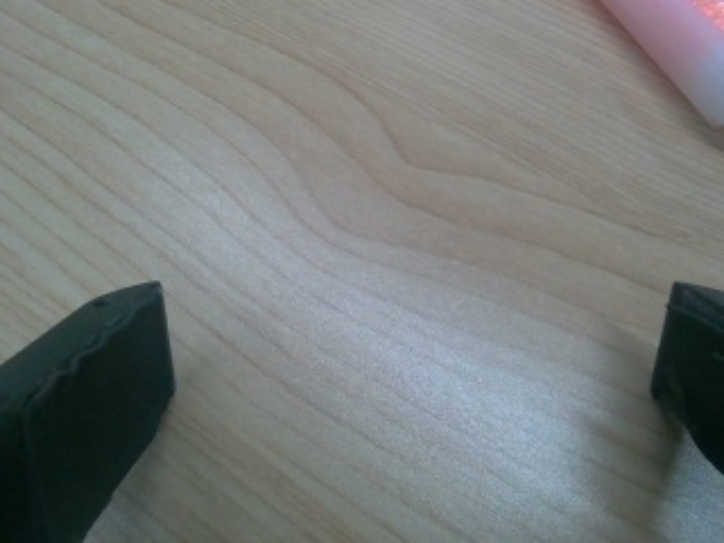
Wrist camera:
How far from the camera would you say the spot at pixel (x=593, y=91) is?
13.0 centimeters.
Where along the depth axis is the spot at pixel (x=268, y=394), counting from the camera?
9.6 centimeters.
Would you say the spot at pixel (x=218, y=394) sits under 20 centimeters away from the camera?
Yes.
